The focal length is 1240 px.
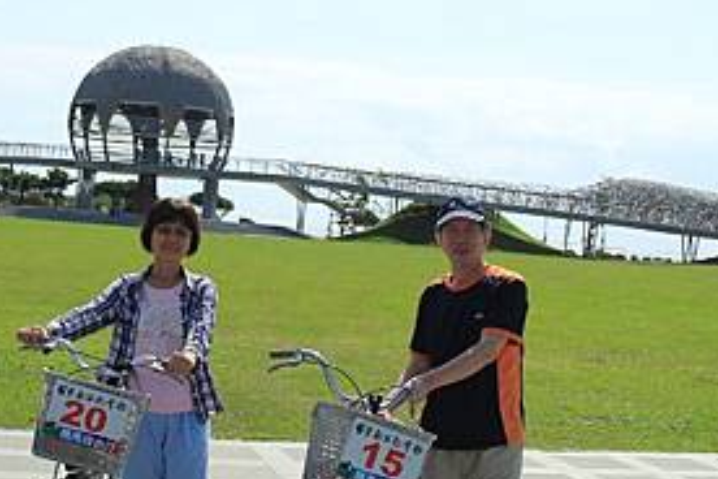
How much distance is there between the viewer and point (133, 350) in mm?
5815

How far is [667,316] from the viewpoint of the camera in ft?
98.8

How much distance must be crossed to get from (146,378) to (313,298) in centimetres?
2125

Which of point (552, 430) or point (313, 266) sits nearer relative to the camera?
point (552, 430)

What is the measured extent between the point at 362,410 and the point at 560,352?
52.8 feet

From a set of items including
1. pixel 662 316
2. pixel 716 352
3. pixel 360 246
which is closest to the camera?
pixel 716 352

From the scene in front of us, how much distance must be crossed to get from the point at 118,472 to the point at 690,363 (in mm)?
16901

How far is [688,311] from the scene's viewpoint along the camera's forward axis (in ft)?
105

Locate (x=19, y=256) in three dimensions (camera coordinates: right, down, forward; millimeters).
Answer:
(-9012, 457, 32120)

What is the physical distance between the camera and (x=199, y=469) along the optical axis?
5801mm

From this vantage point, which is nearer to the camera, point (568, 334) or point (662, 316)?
point (568, 334)

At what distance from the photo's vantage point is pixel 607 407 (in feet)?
48.7

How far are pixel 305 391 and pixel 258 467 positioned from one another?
4.32m

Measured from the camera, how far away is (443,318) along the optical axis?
5.72 m

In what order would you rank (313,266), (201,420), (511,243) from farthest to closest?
(511,243), (313,266), (201,420)

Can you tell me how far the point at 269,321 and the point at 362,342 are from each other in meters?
2.60

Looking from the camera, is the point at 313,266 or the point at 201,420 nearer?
the point at 201,420

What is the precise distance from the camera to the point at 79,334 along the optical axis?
575 centimetres

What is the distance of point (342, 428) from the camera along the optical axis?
194 inches

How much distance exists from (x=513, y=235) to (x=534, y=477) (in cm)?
6259

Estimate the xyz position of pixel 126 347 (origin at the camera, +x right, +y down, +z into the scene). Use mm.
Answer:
(-1111, 517, 5826)

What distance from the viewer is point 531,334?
75.8 ft

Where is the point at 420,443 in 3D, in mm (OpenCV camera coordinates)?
(234, 799, 4901)
